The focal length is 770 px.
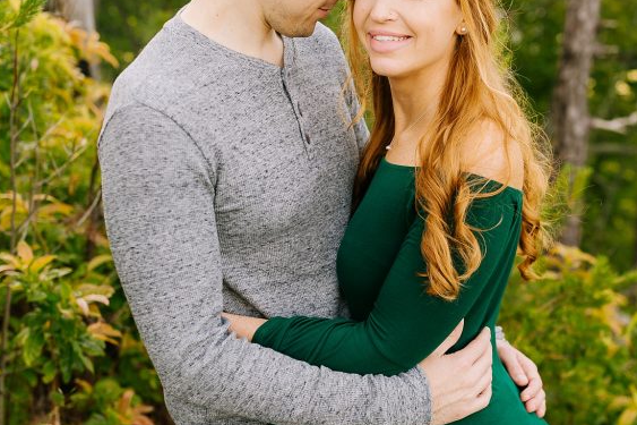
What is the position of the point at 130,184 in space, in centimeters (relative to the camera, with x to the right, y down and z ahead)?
(-31, -5, 131)

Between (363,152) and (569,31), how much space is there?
4599 millimetres

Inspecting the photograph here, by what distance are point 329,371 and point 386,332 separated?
13cm

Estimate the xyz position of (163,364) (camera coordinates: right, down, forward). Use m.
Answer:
(-0.27, 0.26, 1.37)

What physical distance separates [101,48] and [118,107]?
6.15 ft

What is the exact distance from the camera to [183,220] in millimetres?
1315

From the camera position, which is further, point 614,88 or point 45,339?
point 614,88

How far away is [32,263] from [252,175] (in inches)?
39.7

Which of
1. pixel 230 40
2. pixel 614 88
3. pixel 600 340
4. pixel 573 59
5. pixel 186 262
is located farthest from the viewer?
pixel 614 88

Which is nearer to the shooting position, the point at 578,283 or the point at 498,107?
the point at 498,107

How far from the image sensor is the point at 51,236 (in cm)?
264

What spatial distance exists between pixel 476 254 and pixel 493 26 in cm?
59

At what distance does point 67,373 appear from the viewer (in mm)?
2187

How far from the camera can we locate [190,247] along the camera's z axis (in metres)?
1.32

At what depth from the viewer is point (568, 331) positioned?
9.46ft

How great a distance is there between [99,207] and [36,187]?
462 mm

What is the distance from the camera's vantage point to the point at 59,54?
303 centimetres

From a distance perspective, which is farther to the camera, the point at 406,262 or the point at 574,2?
the point at 574,2

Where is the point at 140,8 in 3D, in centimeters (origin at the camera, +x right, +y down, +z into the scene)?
(-101, -117, 447)

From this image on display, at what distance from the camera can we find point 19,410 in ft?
8.79

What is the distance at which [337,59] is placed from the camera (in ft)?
6.27

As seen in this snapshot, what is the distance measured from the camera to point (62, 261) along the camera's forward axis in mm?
2671

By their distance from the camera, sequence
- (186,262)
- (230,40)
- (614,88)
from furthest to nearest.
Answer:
(614,88), (230,40), (186,262)
